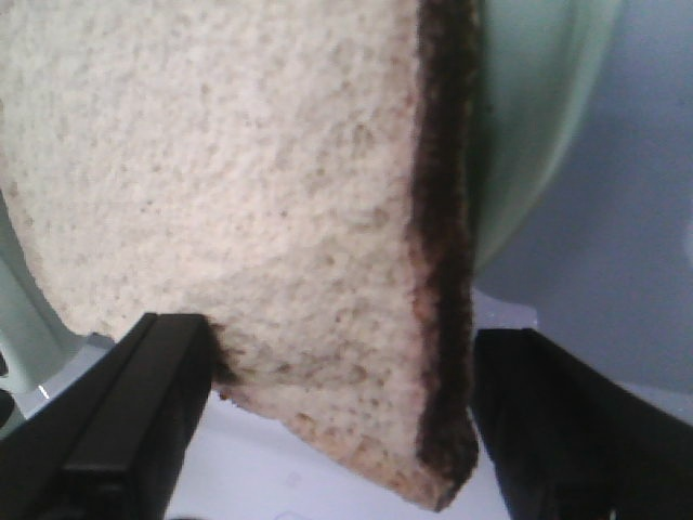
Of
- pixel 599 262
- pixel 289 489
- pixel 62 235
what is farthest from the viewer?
pixel 289 489

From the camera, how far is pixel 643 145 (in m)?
0.093

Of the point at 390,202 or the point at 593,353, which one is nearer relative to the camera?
the point at 390,202

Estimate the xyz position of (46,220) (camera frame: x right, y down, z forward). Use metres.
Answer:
(-0.082, -0.004, 0.146)

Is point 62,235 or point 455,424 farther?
point 62,235

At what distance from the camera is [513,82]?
0.089 meters

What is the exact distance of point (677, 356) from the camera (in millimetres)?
108

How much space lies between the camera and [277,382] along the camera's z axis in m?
0.111

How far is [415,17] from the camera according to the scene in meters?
0.077

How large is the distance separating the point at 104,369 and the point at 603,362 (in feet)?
0.336

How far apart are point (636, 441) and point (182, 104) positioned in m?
0.096

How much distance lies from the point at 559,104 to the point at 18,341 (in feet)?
0.570

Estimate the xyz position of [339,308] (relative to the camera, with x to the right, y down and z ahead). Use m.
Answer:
(-0.001, 0.013, 0.097)

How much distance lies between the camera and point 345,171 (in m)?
0.089

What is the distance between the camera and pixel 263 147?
0.318 feet

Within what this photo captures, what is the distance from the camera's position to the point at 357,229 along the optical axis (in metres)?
0.090

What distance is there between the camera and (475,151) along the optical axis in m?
0.090

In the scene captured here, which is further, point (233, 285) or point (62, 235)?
point (62, 235)

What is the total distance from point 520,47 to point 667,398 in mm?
82

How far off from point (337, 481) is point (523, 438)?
0.155 m

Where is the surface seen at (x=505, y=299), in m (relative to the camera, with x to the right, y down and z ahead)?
(0.037, 0.015, 0.126)

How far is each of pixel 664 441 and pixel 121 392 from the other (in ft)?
0.257

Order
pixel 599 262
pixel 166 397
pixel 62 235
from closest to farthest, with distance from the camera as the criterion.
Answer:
pixel 166 397
pixel 599 262
pixel 62 235
